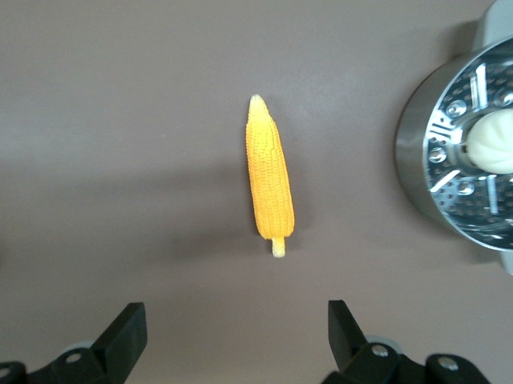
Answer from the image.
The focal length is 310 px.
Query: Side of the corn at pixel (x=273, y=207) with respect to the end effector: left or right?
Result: right
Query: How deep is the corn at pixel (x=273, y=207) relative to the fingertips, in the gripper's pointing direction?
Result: 21.8 centimeters
